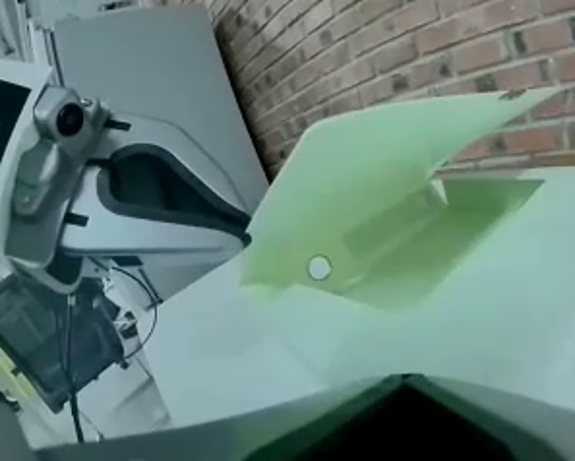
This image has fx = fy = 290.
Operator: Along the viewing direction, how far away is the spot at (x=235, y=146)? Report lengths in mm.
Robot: 1005 mm
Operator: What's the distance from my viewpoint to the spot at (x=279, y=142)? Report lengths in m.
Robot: 1.029 m
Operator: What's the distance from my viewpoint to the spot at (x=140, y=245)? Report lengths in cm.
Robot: 16.2 cm
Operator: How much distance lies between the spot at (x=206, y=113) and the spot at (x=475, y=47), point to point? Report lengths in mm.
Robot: 796 mm
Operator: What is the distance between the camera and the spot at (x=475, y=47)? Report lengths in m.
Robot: 0.402 m
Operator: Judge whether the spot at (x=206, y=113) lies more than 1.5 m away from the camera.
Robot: no
